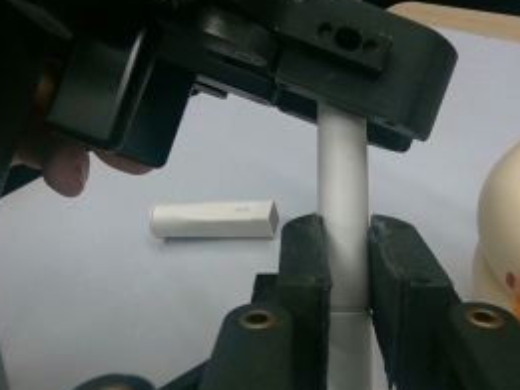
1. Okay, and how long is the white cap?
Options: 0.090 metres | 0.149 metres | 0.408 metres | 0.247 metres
0.090 metres
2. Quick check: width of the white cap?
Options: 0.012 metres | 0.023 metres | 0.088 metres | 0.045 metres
0.023 metres
